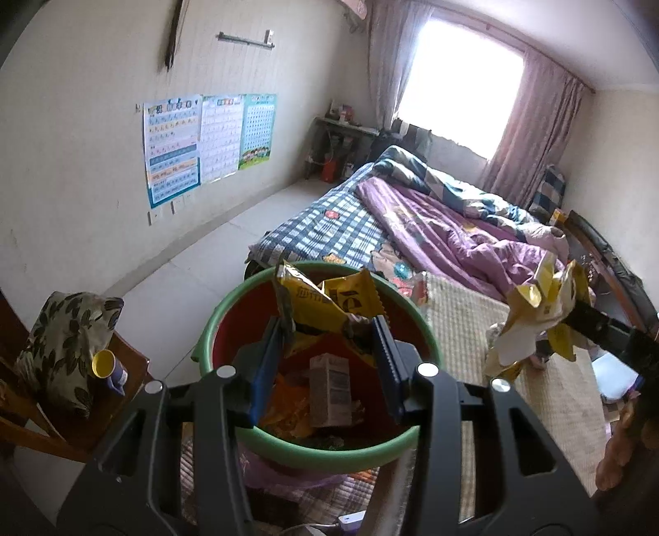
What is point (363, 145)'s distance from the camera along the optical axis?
2.59 metres

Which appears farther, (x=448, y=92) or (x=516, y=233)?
(x=448, y=92)

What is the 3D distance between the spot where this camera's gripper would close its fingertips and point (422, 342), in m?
0.17

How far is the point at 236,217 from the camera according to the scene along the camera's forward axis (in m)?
1.90

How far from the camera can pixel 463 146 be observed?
2.32m

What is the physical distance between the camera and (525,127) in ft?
5.94

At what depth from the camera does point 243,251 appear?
161.9 cm

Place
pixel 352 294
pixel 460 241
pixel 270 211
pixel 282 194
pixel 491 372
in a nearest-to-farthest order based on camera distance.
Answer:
1. pixel 352 294
2. pixel 491 372
3. pixel 460 241
4. pixel 270 211
5. pixel 282 194

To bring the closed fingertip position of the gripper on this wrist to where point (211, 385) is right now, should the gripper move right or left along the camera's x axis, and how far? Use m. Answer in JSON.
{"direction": "left", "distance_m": 0.036}

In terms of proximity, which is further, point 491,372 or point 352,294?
point 491,372

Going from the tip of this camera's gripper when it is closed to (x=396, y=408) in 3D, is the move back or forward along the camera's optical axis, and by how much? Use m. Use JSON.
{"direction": "back", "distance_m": 0.064}

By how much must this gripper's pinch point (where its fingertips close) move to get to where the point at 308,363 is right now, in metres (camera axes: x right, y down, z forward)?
(-0.030, 0.121, 0.226)

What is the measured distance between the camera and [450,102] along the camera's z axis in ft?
6.98

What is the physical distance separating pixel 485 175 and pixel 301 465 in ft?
9.75

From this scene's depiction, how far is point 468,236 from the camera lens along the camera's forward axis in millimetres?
1298

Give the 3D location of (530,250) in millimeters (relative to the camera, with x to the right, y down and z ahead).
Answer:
(1148, -48, 1104)

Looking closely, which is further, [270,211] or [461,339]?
[270,211]

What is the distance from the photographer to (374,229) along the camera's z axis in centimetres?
121.9

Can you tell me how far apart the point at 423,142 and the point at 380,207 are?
63.89 inches

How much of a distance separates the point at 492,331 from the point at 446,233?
39.50 inches

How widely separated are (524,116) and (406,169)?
1.73 meters

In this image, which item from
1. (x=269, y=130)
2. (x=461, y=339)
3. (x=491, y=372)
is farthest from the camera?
(x=269, y=130)

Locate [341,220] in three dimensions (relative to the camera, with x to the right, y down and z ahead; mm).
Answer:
(63, -182, 1203)

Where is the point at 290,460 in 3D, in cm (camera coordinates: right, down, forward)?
(-2.5, 12.9, 12.3)

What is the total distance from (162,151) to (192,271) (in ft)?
2.37

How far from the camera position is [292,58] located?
155.3cm

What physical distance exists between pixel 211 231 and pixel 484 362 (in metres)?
1.81
